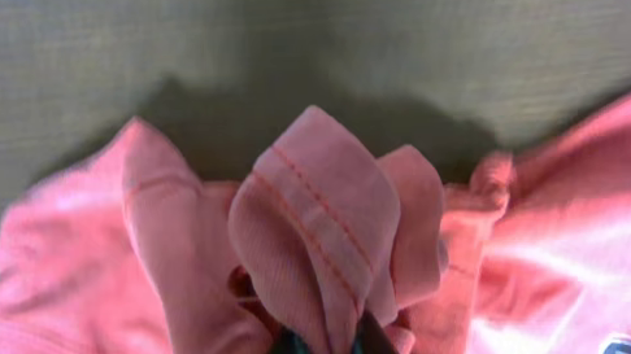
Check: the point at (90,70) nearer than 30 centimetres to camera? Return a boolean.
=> true
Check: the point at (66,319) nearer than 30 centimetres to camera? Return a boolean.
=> true
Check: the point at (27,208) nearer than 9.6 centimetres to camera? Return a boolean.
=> false
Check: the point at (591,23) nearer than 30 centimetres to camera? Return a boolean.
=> true
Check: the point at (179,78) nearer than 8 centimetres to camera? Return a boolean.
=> false
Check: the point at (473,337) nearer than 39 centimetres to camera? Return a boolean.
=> true
